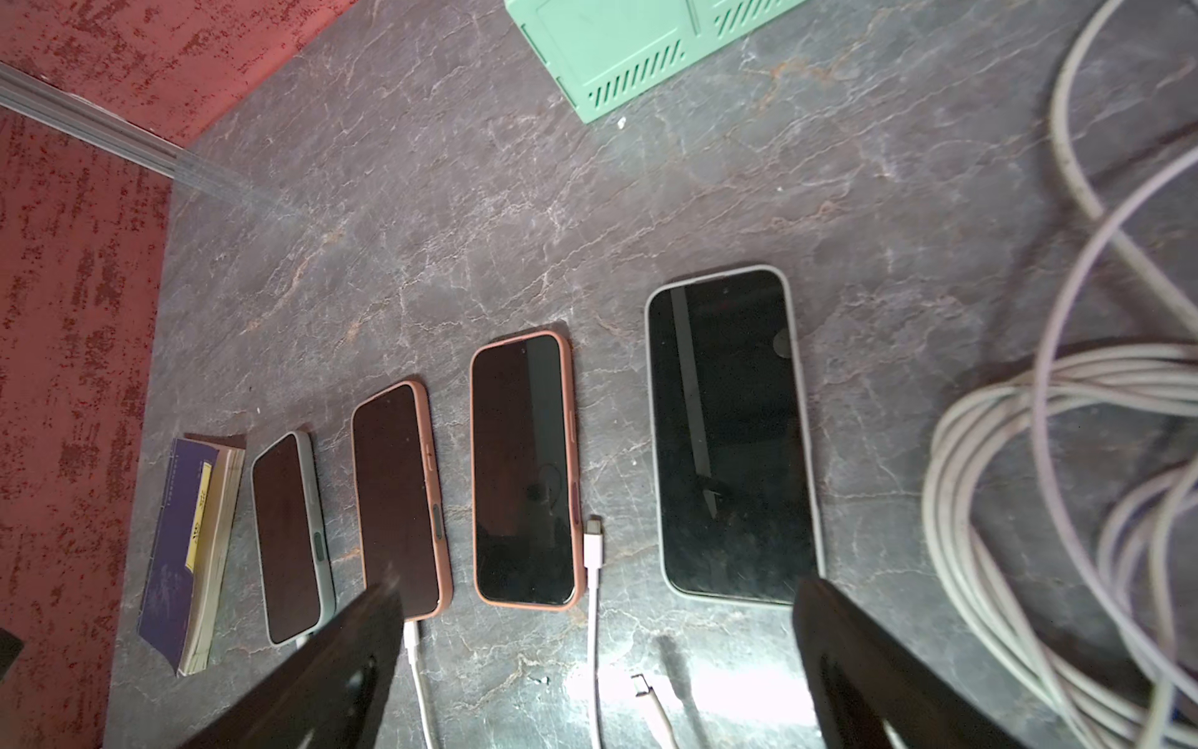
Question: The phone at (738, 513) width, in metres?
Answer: 0.07

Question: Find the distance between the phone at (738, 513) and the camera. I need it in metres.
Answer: 0.20

